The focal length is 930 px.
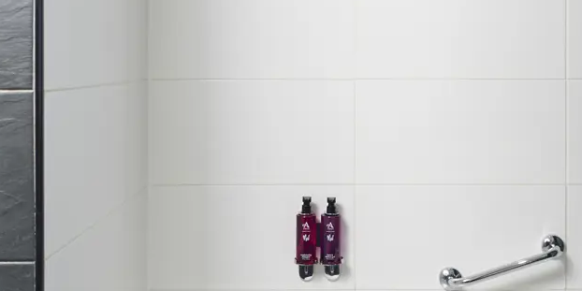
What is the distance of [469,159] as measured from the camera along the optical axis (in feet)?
7.81

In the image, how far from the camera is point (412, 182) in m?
2.39

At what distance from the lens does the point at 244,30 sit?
238 centimetres

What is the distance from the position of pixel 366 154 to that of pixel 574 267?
2.03ft

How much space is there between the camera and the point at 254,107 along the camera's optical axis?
94.1 inches

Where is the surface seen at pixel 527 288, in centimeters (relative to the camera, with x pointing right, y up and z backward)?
(61, -37, -239)

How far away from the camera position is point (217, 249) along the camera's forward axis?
7.92 ft

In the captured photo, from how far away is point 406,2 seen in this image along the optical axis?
2363 mm

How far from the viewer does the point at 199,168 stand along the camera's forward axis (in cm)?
241

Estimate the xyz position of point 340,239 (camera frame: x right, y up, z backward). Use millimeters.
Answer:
(127, -241, -2389)

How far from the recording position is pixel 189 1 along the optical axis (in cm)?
238

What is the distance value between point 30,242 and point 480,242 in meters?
1.30

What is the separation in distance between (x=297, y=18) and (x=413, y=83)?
0.34m

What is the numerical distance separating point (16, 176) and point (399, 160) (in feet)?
3.85

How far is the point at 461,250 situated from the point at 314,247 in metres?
0.38

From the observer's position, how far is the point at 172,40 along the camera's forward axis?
7.83 ft

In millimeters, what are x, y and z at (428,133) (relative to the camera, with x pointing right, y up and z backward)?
(354, 31, -2377)

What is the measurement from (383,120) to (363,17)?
269 mm
